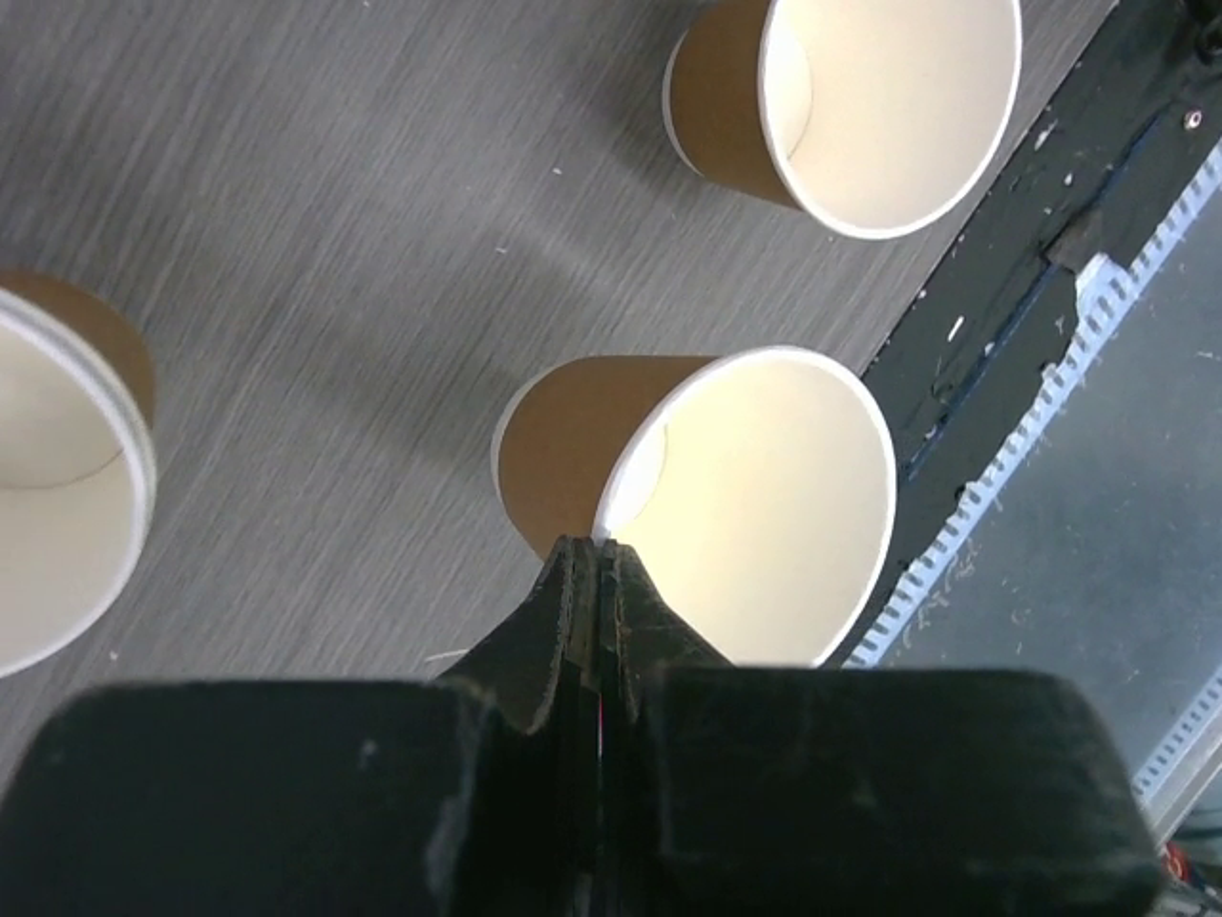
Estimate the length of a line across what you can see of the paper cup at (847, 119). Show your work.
Actual size: about 11.0 cm
Endpoints: (665, 119), (1007, 119)
Apparent size = 1007 - 665 = 342 px
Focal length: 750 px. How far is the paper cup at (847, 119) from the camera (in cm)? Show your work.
Distance from the camera = focal length * actual size / apparent size = 750 * 11.0 / 342 = 24.1 cm
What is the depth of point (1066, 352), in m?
0.39
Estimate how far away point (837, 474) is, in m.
0.20
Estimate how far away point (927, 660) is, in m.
0.44
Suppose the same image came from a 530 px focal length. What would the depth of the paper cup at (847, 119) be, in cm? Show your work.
Distance from the camera = focal length * actual size / apparent size = 530 * 11.0 / 342 = 17.0 cm
